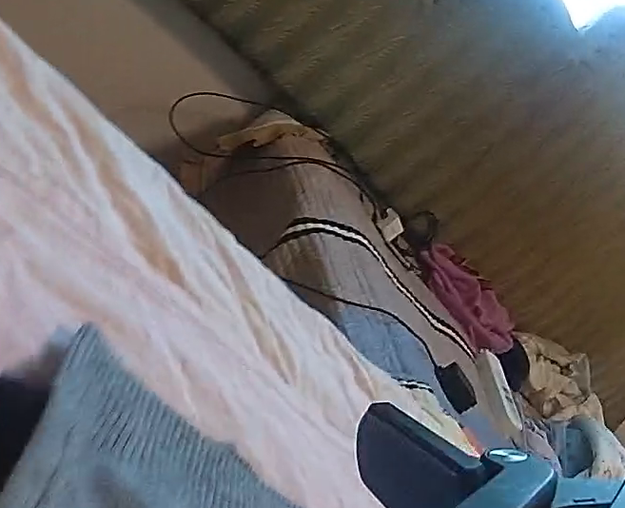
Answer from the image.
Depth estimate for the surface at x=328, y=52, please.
approx. 123cm
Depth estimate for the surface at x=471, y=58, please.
approx. 131cm
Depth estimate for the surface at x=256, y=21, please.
approx. 117cm
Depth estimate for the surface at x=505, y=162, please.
approx. 147cm
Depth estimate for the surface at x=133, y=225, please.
approx. 42cm
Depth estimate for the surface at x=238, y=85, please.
approx. 126cm
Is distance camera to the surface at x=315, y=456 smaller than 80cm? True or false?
true
